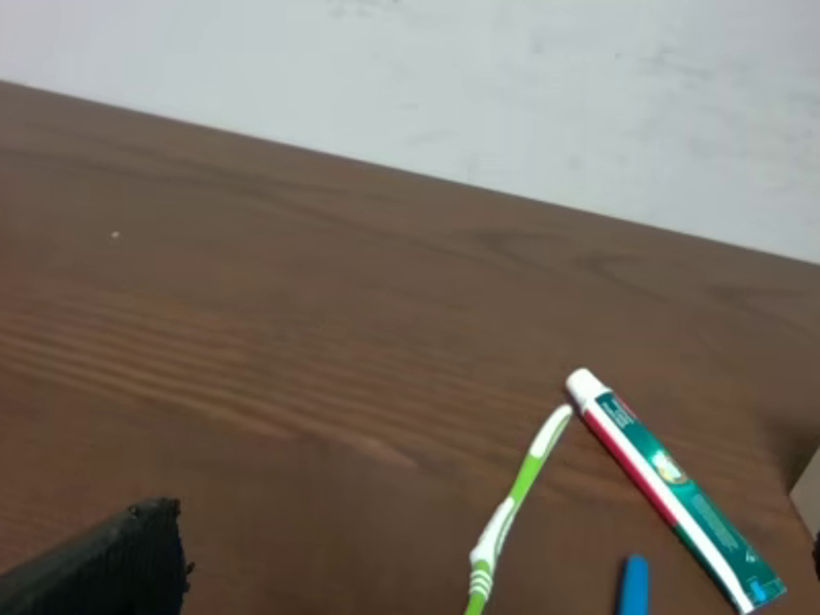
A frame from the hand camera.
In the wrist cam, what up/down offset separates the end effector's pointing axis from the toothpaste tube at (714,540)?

down: 16.1 cm

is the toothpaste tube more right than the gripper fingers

yep

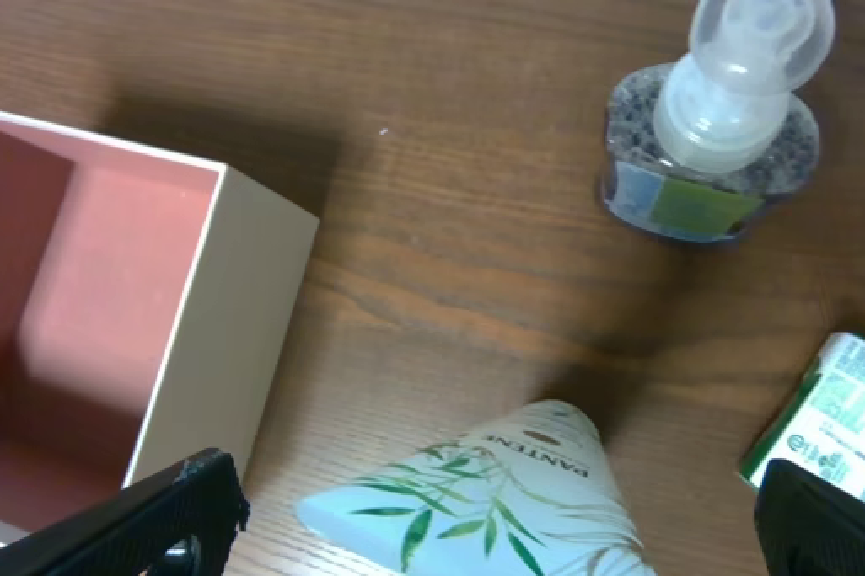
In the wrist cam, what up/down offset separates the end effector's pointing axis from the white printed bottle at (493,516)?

down: 2.3 cm

